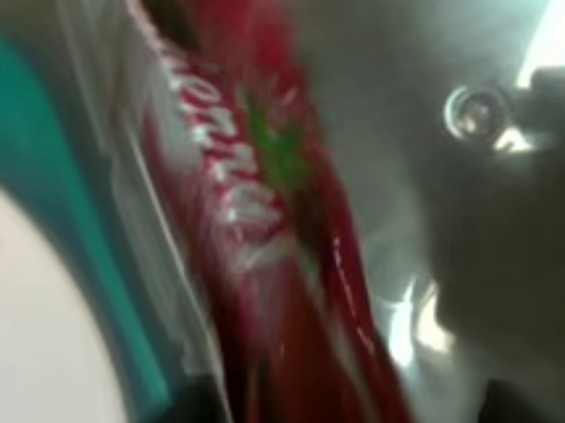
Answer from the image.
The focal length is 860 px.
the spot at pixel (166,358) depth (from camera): 22.1 centimeters
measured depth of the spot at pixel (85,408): 23.5 centimeters
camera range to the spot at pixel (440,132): 20.2 centimeters
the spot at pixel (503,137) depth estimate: 19.8 centimeters
